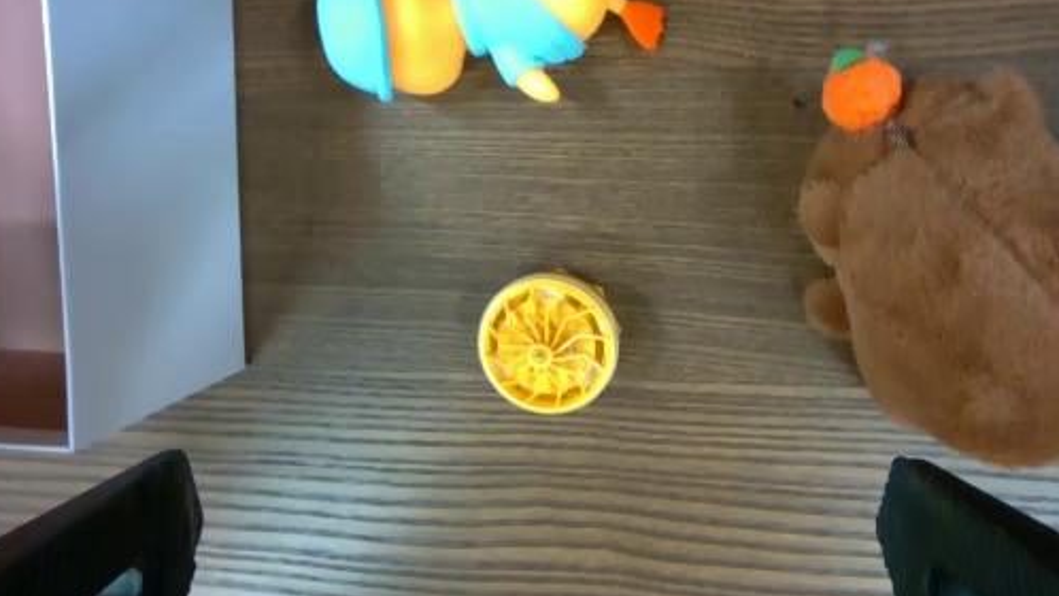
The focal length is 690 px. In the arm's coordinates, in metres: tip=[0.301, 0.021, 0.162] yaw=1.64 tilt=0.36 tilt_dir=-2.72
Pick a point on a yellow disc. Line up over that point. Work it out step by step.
Yellow disc: pixel (547, 324)
Spot straight below the gripper: (603, 292)
Error right in the picture ≈ -0.020 m
Error up in the picture ≈ -0.011 m
Picture right, in the arm's axes = (cos(yaw), sin(yaw)) = (cos(1.64), sin(1.64)) = (-0.069, 0.998)
Picture up, in the arm's axes = (-sin(yaw), cos(yaw)) = (-0.998, -0.069)
Move = error right × picture right + error up × picture up = -0.020 × (-0.069, 0.998) + (-0.011) × (-0.998, -0.069) = (0.012, -0.019) m
New position = tip + move = (0.301, 0.021) + (0.012, -0.019) = (0.313, 0.002) m
Distance to move = √(0.012² + (-0.019)²) = 0.022 m
Lined up before the move (within 0.02 m)? 0.022 ≥ 0.02, so no
